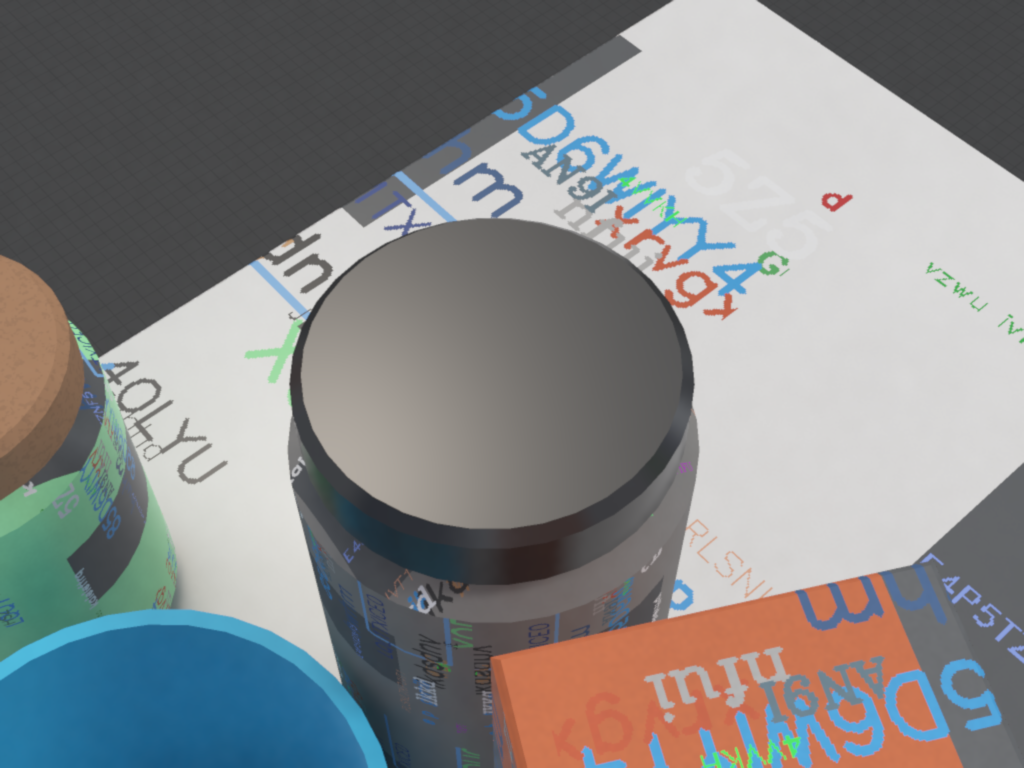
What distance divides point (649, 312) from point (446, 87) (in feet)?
3.798

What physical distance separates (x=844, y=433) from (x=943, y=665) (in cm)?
25.1

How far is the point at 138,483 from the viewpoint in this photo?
31.1 centimetres

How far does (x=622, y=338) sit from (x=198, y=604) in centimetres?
17.5

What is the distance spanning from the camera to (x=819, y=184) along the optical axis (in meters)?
0.427

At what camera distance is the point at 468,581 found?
0.203 metres

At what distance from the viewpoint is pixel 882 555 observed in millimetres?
355

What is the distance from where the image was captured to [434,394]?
207 mm

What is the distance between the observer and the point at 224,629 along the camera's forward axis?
0.820ft

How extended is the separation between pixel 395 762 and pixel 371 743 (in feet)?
0.130

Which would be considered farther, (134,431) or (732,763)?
(134,431)

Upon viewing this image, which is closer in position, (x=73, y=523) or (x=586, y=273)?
(x=586, y=273)

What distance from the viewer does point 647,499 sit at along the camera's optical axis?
204mm

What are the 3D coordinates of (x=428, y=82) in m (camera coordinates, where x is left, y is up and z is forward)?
(0.079, 0.287, 1.342)

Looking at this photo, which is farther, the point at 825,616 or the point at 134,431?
the point at 134,431

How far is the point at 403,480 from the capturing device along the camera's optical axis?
199 millimetres

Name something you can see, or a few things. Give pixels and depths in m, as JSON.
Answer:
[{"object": "jar", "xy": [485, 465], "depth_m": 0.200}]

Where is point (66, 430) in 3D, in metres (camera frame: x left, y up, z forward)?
(0.086, -0.009, 0.272)
